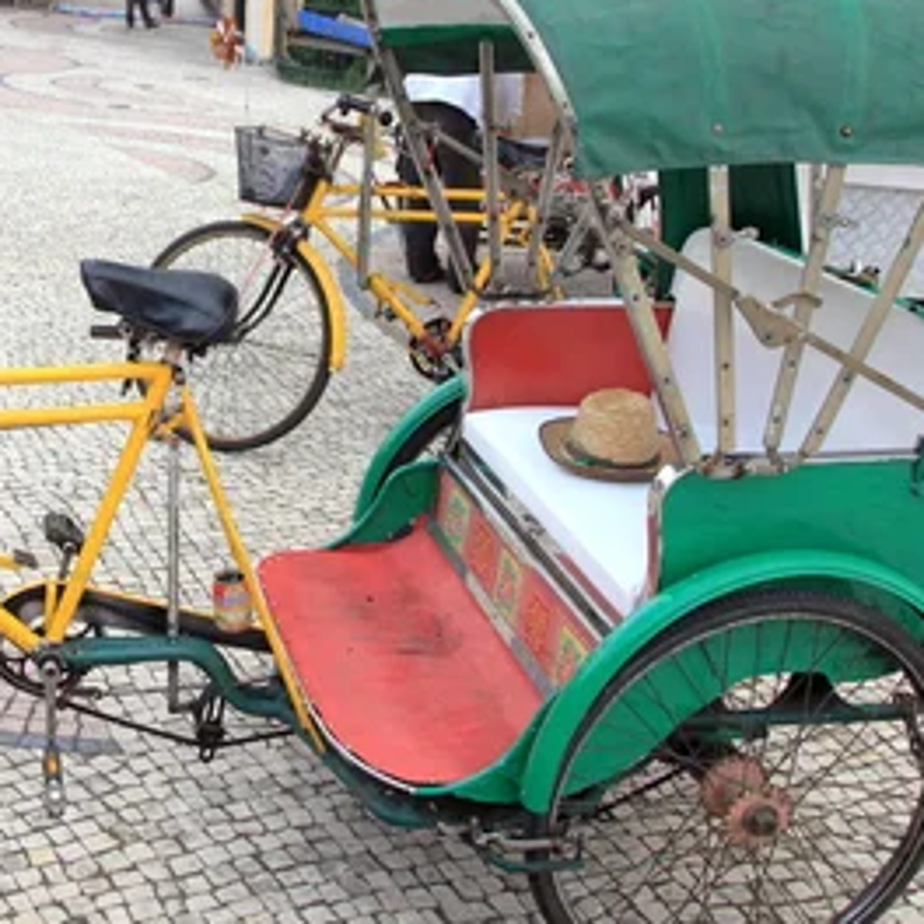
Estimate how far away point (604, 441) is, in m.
3.365
